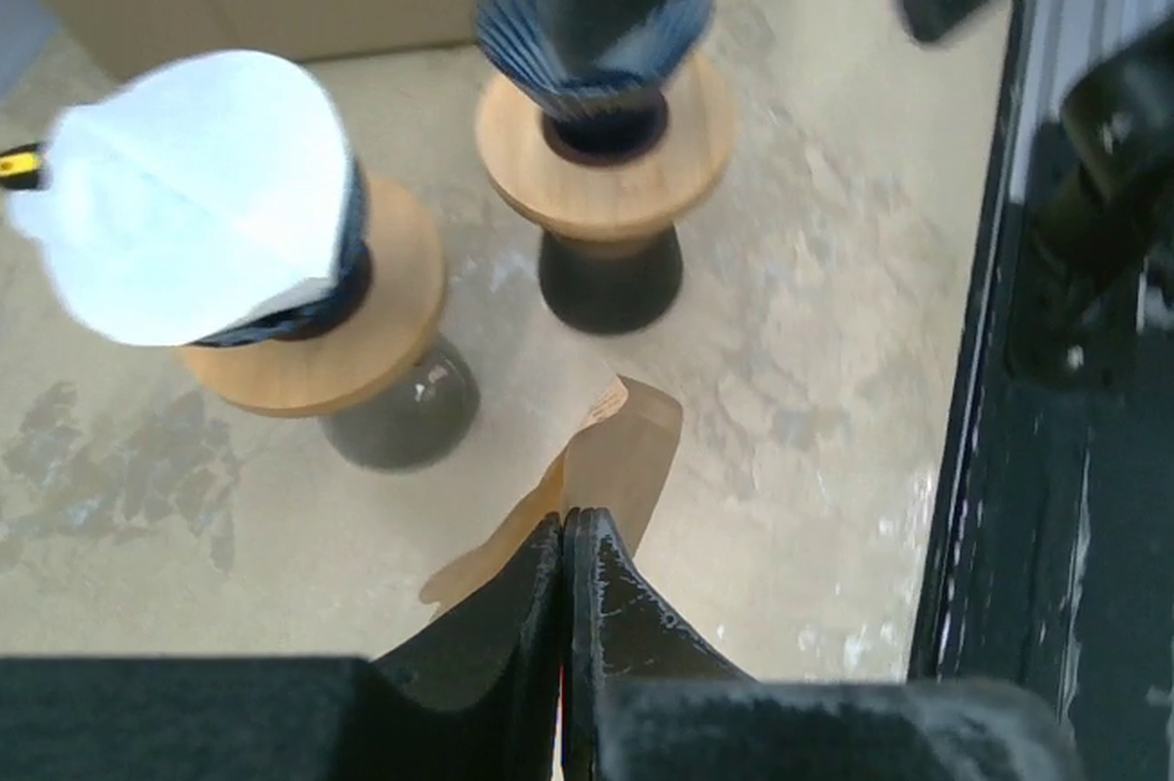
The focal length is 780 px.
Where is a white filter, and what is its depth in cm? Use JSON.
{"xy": [180, 218], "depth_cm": 29.1}
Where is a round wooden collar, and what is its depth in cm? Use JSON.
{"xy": [308, 377], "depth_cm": 31.1}
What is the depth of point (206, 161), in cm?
28.2
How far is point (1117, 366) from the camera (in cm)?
44.6
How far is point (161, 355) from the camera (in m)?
0.480
